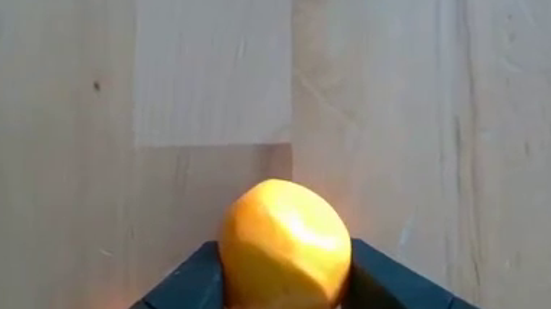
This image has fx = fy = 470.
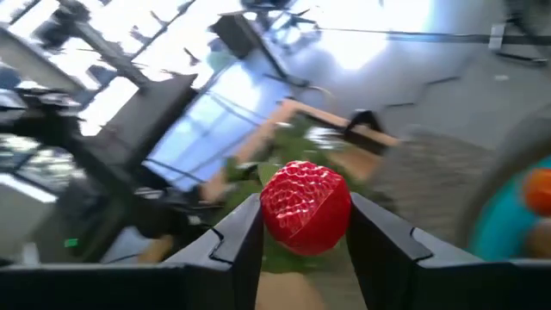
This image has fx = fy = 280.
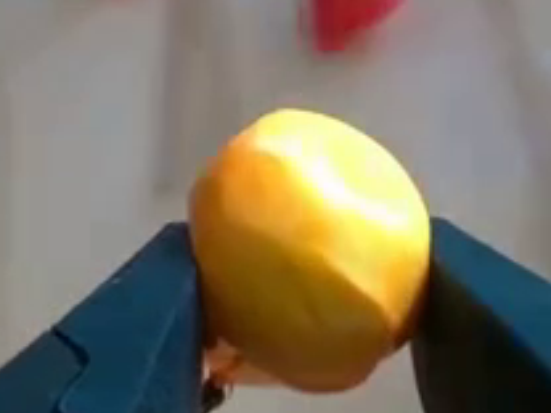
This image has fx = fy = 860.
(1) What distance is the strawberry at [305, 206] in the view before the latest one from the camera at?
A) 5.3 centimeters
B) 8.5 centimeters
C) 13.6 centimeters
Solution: B) 8.5 centimeters
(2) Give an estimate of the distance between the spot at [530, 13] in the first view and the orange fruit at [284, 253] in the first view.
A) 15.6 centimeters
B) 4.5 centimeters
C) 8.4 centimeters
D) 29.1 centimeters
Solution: C) 8.4 centimeters
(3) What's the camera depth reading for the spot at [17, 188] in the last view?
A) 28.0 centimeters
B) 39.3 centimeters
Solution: A) 28.0 centimeters
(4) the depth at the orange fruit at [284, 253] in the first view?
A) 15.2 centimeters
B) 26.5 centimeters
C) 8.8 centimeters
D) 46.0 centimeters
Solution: C) 8.8 centimeters
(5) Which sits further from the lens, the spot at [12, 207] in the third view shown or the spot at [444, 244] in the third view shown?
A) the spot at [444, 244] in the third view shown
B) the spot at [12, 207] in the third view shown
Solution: B) the spot at [12, 207] in the third view shown
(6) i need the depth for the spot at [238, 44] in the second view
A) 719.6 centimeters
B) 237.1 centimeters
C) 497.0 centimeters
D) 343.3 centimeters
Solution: D) 343.3 centimeters
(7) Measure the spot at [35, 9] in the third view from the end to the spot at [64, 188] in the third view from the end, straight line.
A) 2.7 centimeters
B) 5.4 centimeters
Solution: B) 5.4 centimeters
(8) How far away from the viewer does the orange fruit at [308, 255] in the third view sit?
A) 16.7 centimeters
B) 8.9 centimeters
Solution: B) 8.9 centimeters
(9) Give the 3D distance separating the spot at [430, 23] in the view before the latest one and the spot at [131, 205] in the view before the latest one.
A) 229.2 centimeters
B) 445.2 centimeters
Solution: A) 229.2 centimeters
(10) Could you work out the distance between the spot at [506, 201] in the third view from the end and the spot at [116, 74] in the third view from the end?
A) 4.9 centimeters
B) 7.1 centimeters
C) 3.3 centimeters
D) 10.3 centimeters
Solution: D) 10.3 centimeters
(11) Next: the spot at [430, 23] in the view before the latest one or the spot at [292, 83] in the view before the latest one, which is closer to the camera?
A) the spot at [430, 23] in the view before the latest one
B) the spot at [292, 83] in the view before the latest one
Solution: A) the spot at [430, 23] in the view before the latest one
